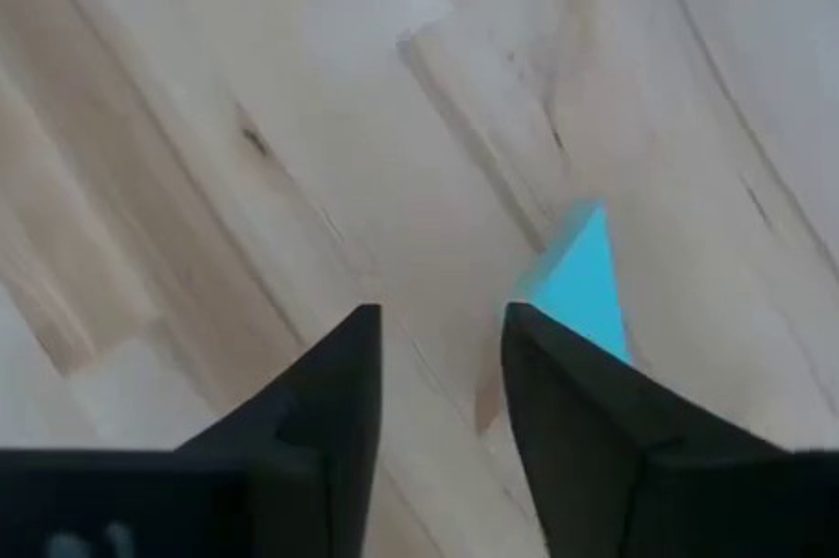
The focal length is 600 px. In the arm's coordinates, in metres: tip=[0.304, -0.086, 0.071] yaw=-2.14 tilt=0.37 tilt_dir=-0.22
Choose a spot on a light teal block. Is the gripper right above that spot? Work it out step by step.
Light teal block: pixel (568, 287)
Going straight down, the gripper lands at: (459, 283)
Offset right in the picture ~ 0.032 m
Offset up in the picture ~ 0.000 m
Picture right, in the arm's axes = (cos(yaw), sin(yaw)) = (cos(-2.14), sin(-2.14)) = (-0.539, -0.842)
Picture up, in the arm's axes = (-sin(yaw), cos(yaw)) = (0.842, -0.539)
Move = offset right * picture right + offset up * picture up = 0.032 * (-0.539, -0.842) + 0.000 * (0.842, -0.539) = (-0.017, -0.027) m
Goal = tip + move = (0.304, -0.086) + (-0.017, -0.027) = (0.287, -0.113) m
Distance to move = sqrt((-0.017)**2 + (-0.027)**2) = 0.032 m
Lined up (within 0.02 m)? 0.032 >= 0.02, so no
